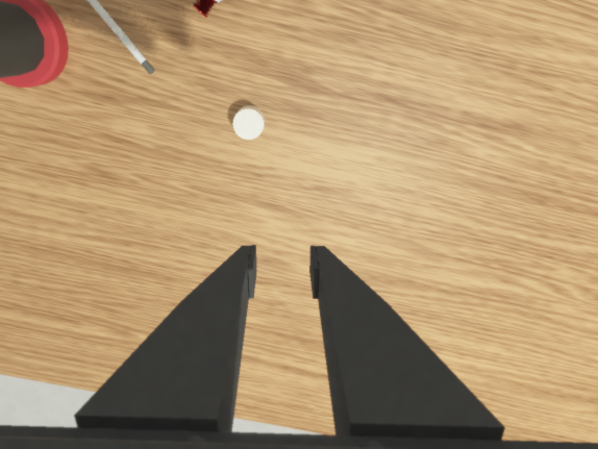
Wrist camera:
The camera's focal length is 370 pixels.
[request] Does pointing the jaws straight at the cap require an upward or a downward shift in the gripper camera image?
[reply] up
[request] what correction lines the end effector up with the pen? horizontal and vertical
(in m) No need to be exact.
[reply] 0.17 left; 0.12 up
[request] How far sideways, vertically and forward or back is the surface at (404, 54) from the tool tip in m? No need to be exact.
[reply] 0.12 right; 0.08 up; 0.26 forward
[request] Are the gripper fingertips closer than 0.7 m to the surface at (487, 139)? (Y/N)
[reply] Y
